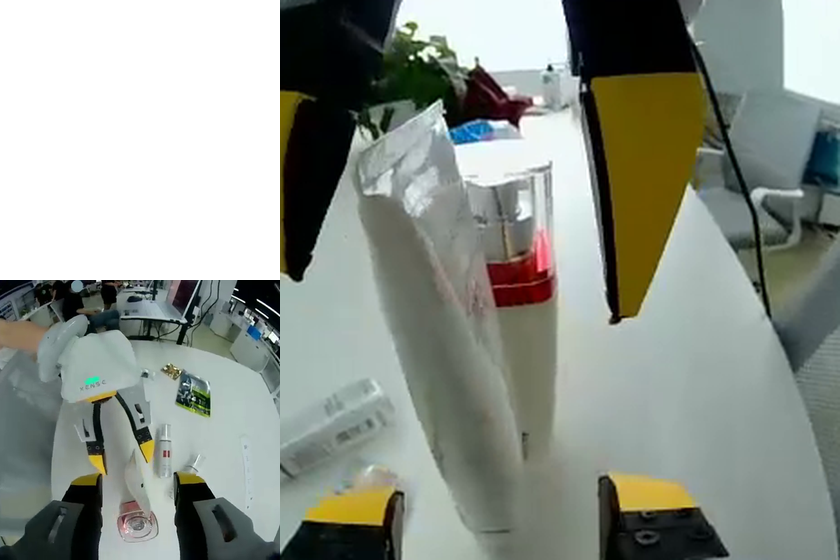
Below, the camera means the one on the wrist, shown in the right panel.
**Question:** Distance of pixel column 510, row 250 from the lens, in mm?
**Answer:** roughly 126mm

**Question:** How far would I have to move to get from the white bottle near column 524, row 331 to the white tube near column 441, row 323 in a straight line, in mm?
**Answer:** roughly 70mm

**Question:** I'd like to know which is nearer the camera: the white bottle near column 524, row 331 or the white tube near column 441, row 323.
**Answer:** the white tube

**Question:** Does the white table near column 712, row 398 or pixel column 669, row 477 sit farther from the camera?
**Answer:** the white table near column 712, row 398

